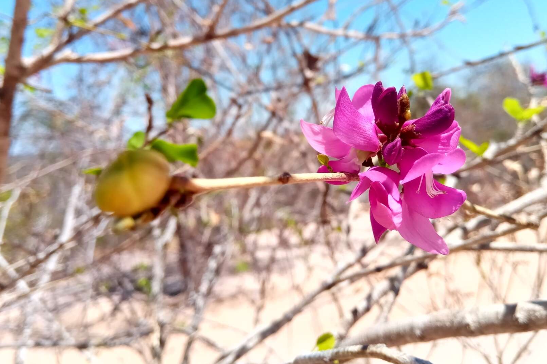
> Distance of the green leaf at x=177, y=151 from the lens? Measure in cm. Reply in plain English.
From the lens, the green leaf at x=177, y=151 is about 15.3 cm away.
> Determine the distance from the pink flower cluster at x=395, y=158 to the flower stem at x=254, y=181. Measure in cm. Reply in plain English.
Between the pink flower cluster at x=395, y=158 and the flower stem at x=254, y=181, the distance is 4.9 cm.
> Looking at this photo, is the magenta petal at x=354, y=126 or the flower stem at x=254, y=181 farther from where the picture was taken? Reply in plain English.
Of the magenta petal at x=354, y=126 and the flower stem at x=254, y=181, the one farther from the camera is the magenta petal.
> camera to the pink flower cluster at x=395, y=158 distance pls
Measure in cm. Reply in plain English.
Measured from the camera, the pink flower cluster at x=395, y=158 is 13.4 cm away.
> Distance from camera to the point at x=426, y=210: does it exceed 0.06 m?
yes
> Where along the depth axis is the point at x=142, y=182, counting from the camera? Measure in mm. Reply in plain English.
The range from the camera to the point at x=142, y=182 is 99 mm.
